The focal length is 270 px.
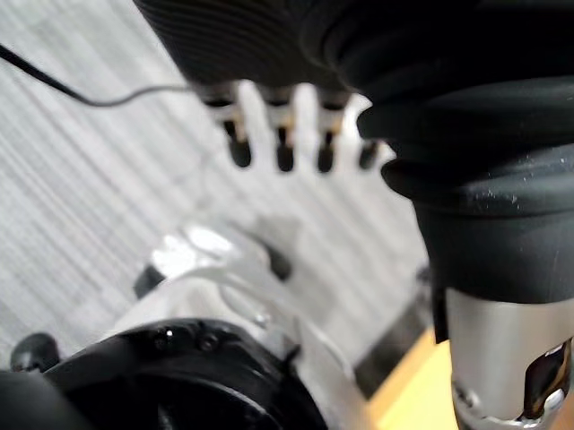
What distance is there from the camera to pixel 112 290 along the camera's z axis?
0.51 metres

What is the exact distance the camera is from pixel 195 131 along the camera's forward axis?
54.6 cm

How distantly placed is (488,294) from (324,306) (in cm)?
56.8

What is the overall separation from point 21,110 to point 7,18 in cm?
17.5

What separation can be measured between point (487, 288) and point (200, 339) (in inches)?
4.79

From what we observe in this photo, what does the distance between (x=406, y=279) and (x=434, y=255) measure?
2.135 feet

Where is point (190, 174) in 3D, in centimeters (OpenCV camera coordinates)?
(-20.6, -9.5, 54.2)

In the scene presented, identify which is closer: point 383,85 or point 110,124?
point 383,85

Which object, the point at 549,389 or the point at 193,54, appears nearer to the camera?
the point at 549,389

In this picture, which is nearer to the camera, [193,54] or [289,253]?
[193,54]

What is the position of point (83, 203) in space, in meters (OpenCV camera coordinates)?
(-0.381, -0.032, 0.495)

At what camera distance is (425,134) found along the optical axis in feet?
0.19

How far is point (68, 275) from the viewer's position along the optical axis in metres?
0.49

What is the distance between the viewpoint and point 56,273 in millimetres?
484

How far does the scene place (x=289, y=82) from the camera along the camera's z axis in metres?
0.11

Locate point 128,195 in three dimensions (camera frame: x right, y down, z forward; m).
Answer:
(-0.311, -0.049, 0.513)

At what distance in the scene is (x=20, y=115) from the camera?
48.0cm

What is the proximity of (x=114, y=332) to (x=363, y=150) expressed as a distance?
207 millimetres

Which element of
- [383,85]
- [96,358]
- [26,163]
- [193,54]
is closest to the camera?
[383,85]

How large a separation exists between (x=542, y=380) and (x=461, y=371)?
0.02 m

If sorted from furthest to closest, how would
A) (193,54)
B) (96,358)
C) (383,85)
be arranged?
(96,358) → (193,54) → (383,85)

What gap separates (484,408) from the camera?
81mm

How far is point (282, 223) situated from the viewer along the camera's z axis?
1.946 feet
